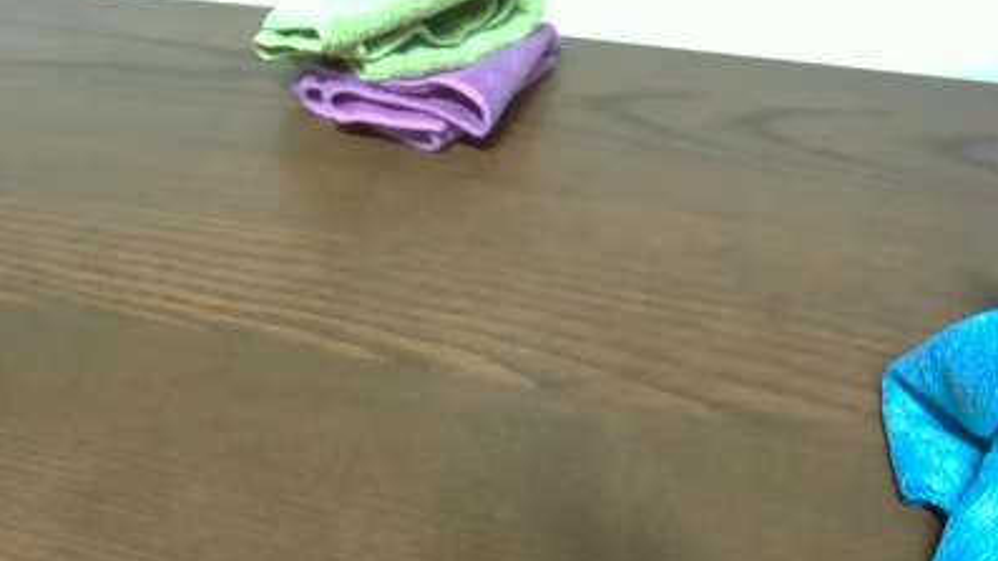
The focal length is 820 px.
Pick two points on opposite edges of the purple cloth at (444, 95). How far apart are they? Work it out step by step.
Real size ≈ 12.8 cm
Opposite edges: (326, 117), (536, 78)
Apparent size = √((536 − 326)² + (117 − 78)²) = 214 px
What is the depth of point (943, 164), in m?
0.45
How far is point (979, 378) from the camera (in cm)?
28.3
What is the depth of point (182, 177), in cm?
43.6
